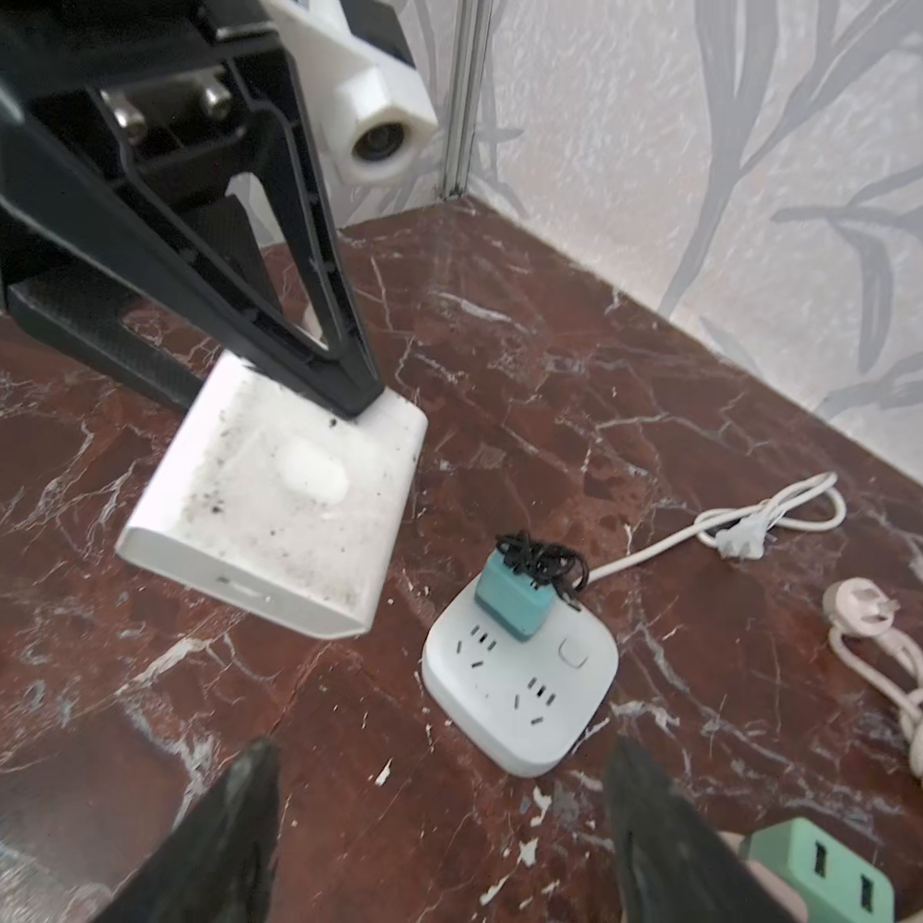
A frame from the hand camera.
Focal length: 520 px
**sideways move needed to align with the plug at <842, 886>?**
right: 0.168 m

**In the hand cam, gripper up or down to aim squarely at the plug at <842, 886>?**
down

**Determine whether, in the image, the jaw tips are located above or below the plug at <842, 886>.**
above

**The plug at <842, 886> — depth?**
0.212 m

